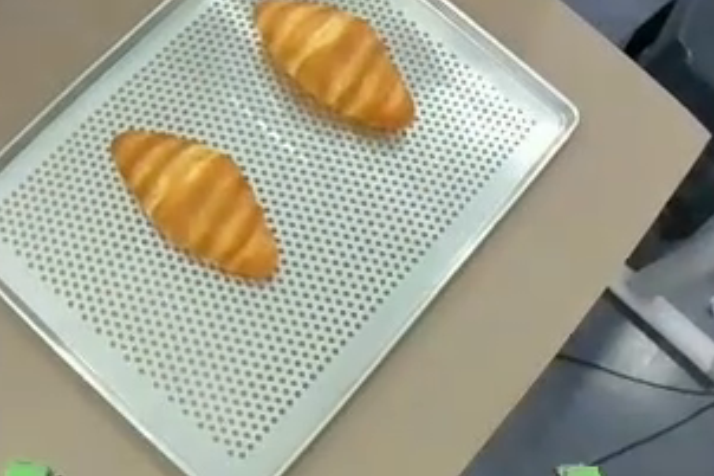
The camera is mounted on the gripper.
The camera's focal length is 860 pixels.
Which is longer, physically speaking: the golden croissant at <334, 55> or the perforated metal tray at <228, 372>?

perforated metal tray

In the frame, which way do you look from the golden croissant to find the perforated metal tray at <228, 372>: down or up?

down

what sideways direction should the perforated metal tray at <228, 372> move in to be centred in the image horizontally?

right

